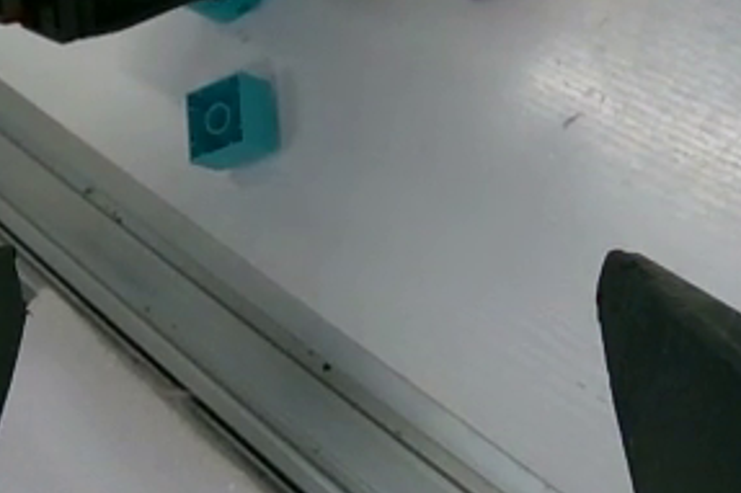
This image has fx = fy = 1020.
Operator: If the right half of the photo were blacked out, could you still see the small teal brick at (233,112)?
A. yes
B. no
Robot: A.
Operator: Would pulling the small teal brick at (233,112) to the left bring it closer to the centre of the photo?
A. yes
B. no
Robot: B.
